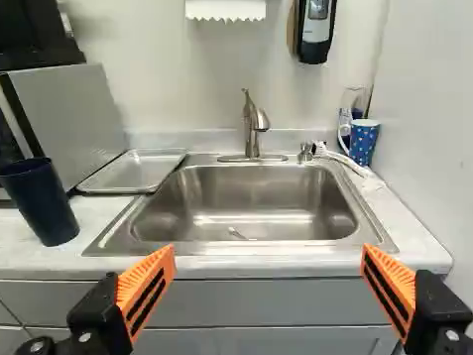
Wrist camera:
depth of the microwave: 60 centimeters.
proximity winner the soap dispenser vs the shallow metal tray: The soap dispenser.
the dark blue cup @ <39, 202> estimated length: 18 centimeters.
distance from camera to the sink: 83 centimeters.
